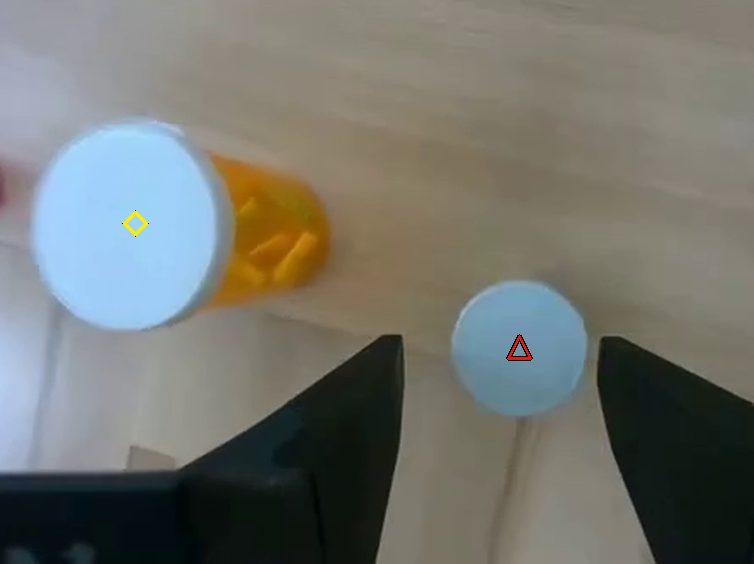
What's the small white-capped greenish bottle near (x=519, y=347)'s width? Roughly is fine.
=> 26mm
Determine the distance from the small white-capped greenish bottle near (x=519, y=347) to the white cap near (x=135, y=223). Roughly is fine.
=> 82mm
